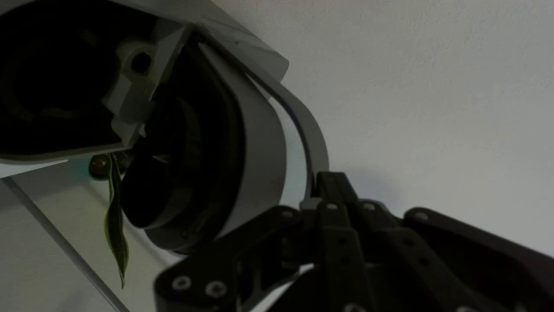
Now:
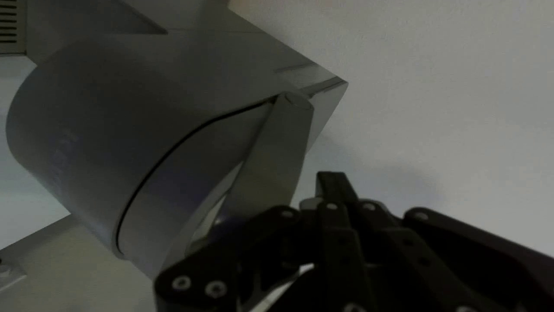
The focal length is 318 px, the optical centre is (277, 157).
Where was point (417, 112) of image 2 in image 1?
[375, 121]
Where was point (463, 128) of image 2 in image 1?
[417, 141]
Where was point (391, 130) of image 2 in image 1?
[349, 137]
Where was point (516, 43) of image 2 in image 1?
[471, 62]
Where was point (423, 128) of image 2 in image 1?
[379, 138]
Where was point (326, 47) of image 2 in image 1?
[295, 47]
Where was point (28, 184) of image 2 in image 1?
out of view
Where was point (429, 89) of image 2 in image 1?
[388, 99]
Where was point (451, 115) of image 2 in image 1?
[407, 126]
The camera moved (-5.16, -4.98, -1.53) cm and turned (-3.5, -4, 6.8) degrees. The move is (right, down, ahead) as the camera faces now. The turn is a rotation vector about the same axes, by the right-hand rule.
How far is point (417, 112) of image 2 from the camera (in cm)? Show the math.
Same point in image 1: (375, 121)
Lens distortion: small
Corrected for the turn = (375, 121) rotated by (3.5, 4, -6.8) degrees = (395, 87)
Parallax in y = 87 − 112 = -25 px
Pixels from centre = 87 − 157 = -70 px
Depth = (focal length × move down − pixels from centre × move ahead) ÷ parallax = (318 × (-4.98) − (-70) × (-1.53)) ÷ (-25) = (-1583.64 − 107.1) ÷ (-25) = -1690.74 ÷ (-25) = 67.6 cm
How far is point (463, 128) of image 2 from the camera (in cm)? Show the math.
Same point in image 1: (417, 141)
Lens distortion: small
Corrected for the turn = (417, 141) rotated by (3.5, 4, -6.8) degrees = (441, 102)
Parallax in y = 102 − 128 = -26 px
Pixels from centre = 102 − 157 = -55 px
Depth = (focal length × move down − pixels from centre × move ahead) ÷ parallax = (318 × (-4.98) − (-55) × (-1.53)) ÷ (-26) = (-1583.64 − 84.15) ÷ (-26) = -1667.79 ÷ (-26) = 64.1 cm
